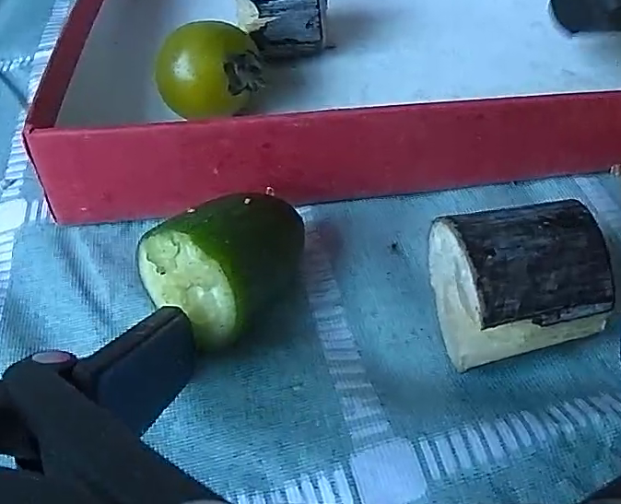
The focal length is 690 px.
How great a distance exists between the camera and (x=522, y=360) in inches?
6.19

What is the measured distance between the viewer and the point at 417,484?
13.4cm

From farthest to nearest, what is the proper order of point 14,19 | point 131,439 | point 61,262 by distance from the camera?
point 14,19, point 61,262, point 131,439

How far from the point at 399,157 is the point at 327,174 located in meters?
0.02

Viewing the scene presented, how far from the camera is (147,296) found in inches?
6.95

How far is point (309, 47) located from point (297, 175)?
0.08m

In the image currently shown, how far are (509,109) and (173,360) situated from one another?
112 millimetres

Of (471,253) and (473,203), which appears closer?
(471,253)

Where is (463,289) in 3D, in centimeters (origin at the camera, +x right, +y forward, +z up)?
(3.2, 14.2, -0.8)

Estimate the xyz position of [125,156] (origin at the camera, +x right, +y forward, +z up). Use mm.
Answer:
(-50, 179, 24)

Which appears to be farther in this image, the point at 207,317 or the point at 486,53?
the point at 486,53

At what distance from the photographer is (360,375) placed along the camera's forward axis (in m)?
0.16

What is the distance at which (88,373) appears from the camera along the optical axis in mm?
102

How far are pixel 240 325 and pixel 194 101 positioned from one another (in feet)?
0.28

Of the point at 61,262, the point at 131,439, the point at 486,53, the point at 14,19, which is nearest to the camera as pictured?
the point at 131,439

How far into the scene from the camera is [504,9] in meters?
0.28

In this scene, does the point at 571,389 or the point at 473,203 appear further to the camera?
the point at 473,203

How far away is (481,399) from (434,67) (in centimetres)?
14.1

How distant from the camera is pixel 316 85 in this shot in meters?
0.24

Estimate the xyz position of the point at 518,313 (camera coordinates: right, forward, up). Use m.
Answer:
(0.042, 0.137, -0.013)

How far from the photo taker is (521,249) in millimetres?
139

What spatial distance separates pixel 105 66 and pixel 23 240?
0.08 m

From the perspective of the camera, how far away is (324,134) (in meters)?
0.18
